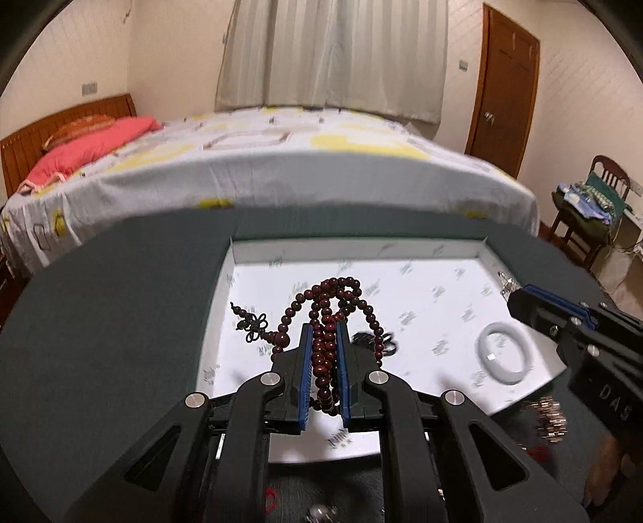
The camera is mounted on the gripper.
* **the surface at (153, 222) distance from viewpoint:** 368 mm
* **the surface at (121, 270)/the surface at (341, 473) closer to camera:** the surface at (341, 473)
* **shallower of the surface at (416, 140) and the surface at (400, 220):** the surface at (400, 220)
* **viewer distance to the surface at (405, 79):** 1310 mm
